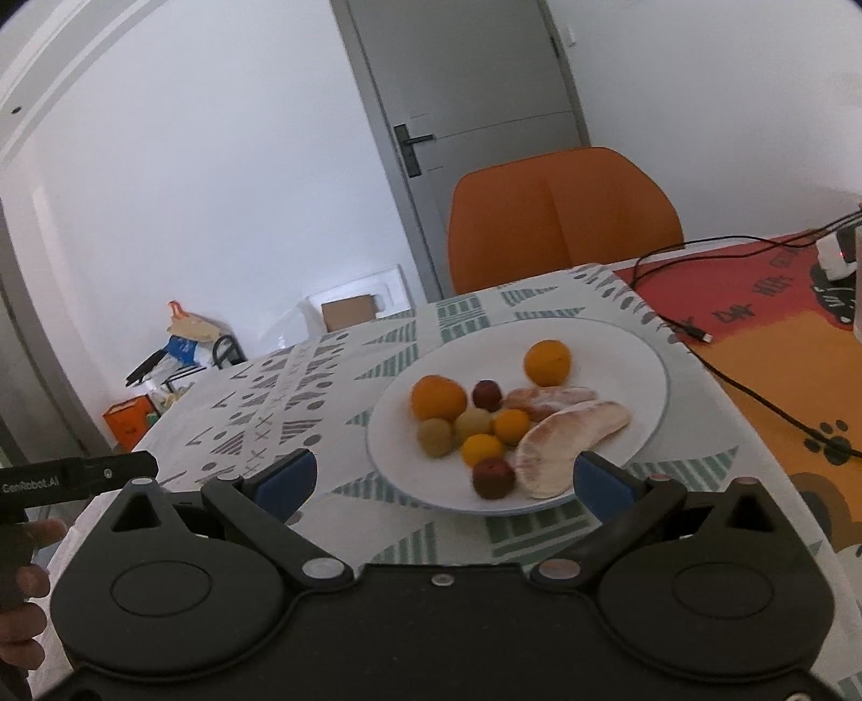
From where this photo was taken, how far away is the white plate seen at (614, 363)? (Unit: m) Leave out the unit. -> 0.276
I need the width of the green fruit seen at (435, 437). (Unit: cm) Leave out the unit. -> 2.5
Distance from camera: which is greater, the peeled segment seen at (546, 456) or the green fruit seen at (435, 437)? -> green fruit
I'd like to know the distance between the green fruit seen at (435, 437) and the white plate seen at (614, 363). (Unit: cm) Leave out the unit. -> 14.0
